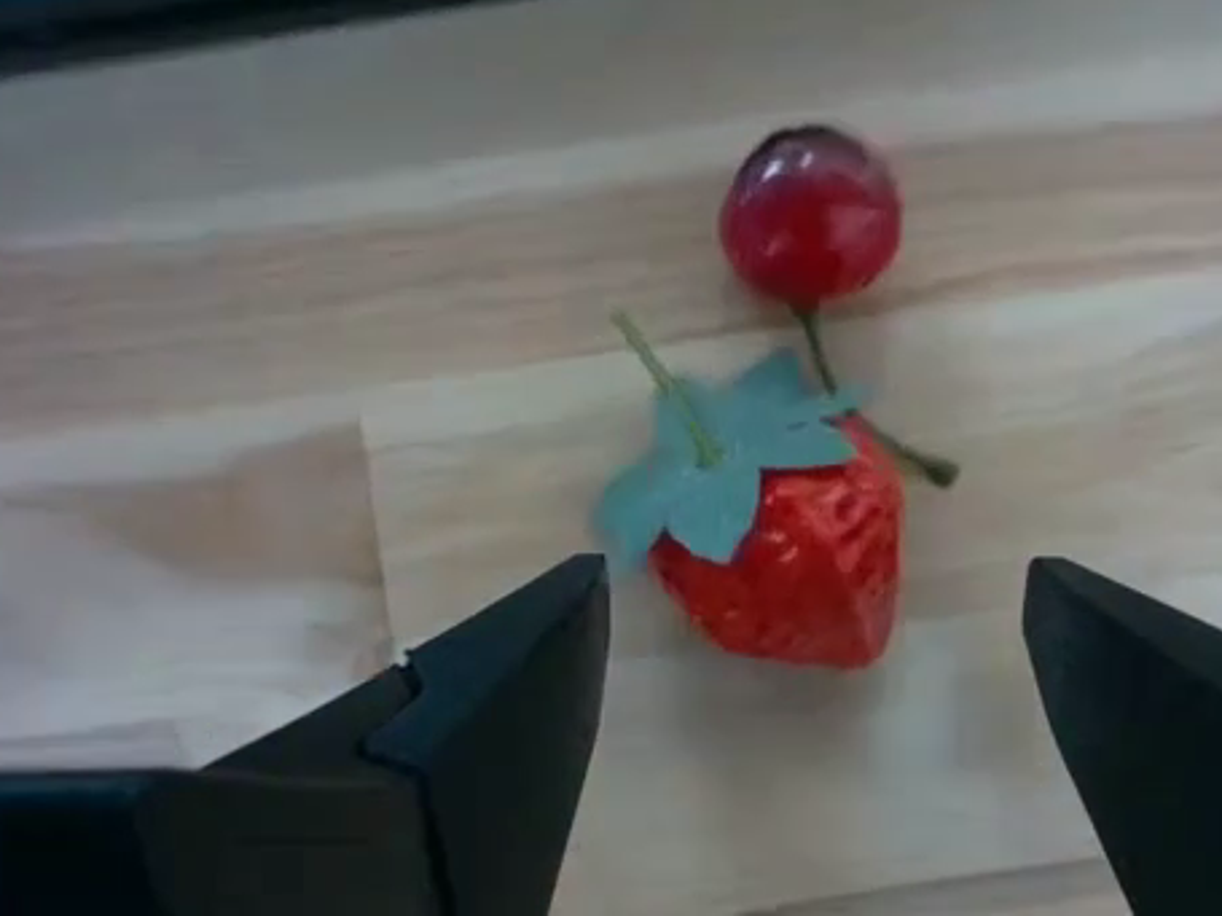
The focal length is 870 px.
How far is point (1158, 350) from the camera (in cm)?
12.5
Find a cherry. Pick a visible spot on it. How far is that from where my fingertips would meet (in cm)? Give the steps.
Where the fingertips would meet: pixel (820, 593), depth ~ 11.0 cm
Cherry: pixel (809, 213), depth ~ 10.9 cm
Forward = object depth - fingertip depth = 10.9 - 11.0 = -0.1 cm
Right of the fingertips ~ -0.1 cm
Down from the fingertips ~ -4.8 cm
Total distance = sqrt(forward**2 + right**2 + down**2) = sqrt((-0.1)**2 + (-0.1)**2 + (-4.8)**2) = 4.8 cm
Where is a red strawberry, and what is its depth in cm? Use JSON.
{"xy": [788, 554], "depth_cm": 9.8}
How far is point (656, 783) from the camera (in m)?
0.13
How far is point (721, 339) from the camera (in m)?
0.13
